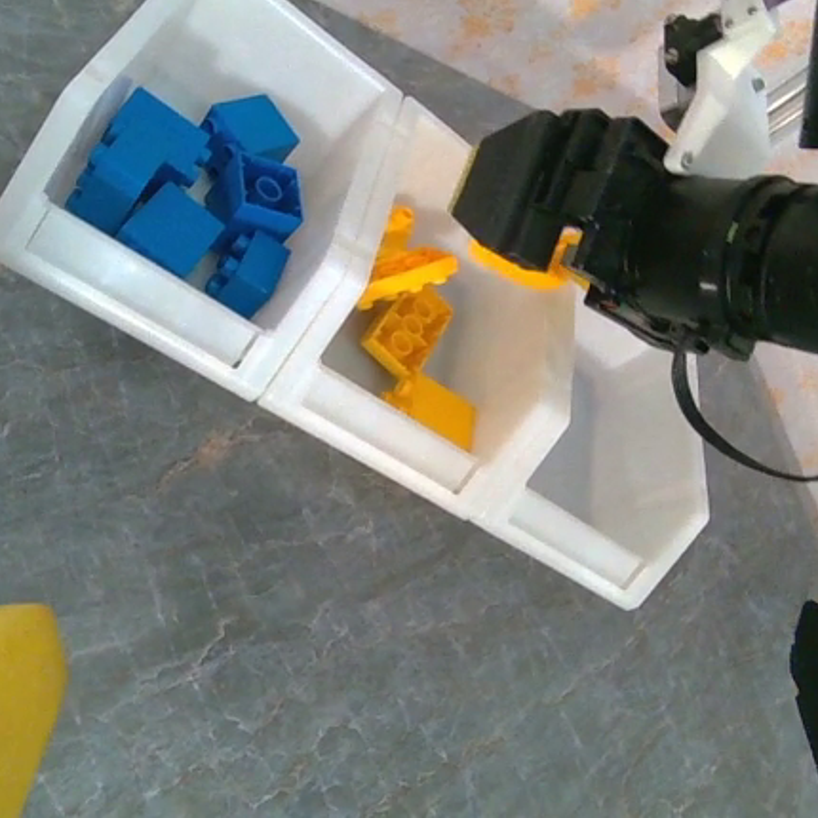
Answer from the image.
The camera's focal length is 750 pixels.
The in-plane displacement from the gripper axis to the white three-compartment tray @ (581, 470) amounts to 0.100 meters to the right and 0.195 meters down.
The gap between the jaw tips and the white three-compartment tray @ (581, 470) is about 0.395 meters.
